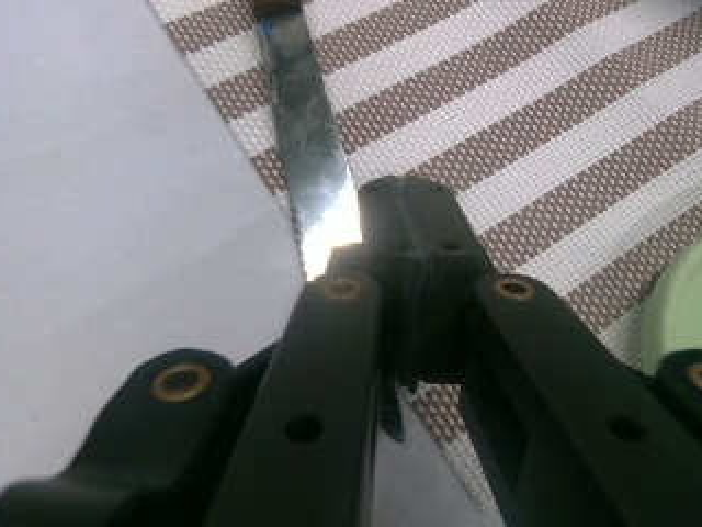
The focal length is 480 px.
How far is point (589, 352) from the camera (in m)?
0.063
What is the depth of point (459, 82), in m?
0.127
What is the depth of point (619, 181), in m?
0.122
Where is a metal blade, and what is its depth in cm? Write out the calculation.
Position in the image: (321, 189)
Edge pixels: (280, 141), (334, 129)
Size in the image = sqrt((334 - 280)^2 + (141 - 129)^2) = 55 px
Real size: about 1.4 cm
Depth = focal length * real size / size in the image = 480 * 1.4 / 55 = 12.2 cm
